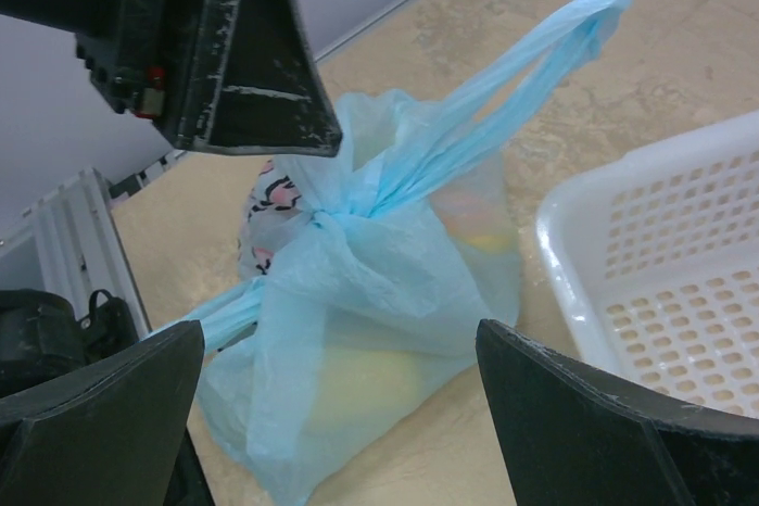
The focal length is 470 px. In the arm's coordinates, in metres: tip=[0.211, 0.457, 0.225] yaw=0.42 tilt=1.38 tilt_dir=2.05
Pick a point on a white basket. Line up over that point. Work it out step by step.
White basket: pixel (665, 228)
Where the gripper would land: (433, 445)
Error right in the image: about 0.159 m
Error up in the image: about 0.104 m
Image right, in the arm's axes = (cos(yaw), sin(yaw)) = (cos(0.42), sin(0.42)) = (0.913, 0.408)
Image up, in the arm's axes = (-sin(yaw), cos(yaw)) = (-0.408, 0.913)
Move = error right * image right + error up * image up = 0.159 * (0.913, 0.408) + 0.104 * (-0.408, 0.913) = (0.103, 0.160) m
Target = tip + move = (0.211, 0.457) + (0.103, 0.160) = (0.314, 0.617) m
Distance to move = sqrt(0.103^2 + 0.160^2) = 0.190 m
Lined up before the move (within 0.02 m)? 0.190 >= 0.02, so no
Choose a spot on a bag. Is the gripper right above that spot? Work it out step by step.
Bag: pixel (380, 261)
Where the gripper would land: (433, 445)
Error right in the image: about -0.002 m
Error up in the image: about 0.073 m
Image right, in the arm's axes = (cos(yaw), sin(yaw)) = (cos(0.42), sin(0.42)) = (0.913, 0.408)
Image up, in the arm's axes = (-sin(yaw), cos(yaw)) = (-0.408, 0.913)
Move = error right * image right + error up * image up = -0.002 * (0.913, 0.408) + 0.073 * (-0.408, 0.913) = (-0.032, 0.066) m
Target = tip + move = (0.211, 0.457) + (-0.032, 0.066) = (0.179, 0.523) m
Distance to move = sqrt((-0.032)^2 + 0.066^2) = 0.073 m
Lined up (within 0.02 m)? 0.073 >= 0.02, so no
